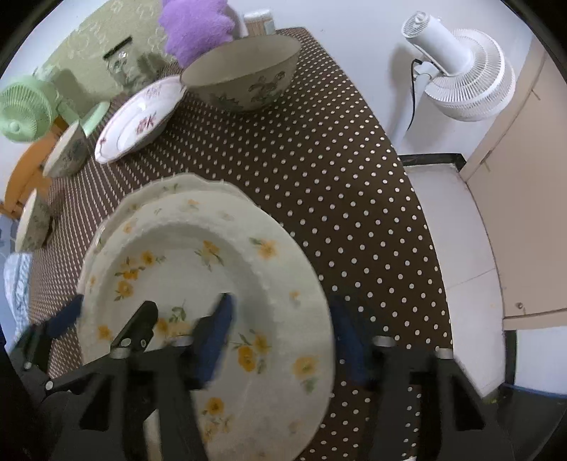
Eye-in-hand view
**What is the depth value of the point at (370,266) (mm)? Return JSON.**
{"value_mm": 142}

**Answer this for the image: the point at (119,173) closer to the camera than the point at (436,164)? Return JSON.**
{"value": true}

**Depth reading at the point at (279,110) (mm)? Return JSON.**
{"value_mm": 204}

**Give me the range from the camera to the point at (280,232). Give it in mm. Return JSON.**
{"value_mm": 112}

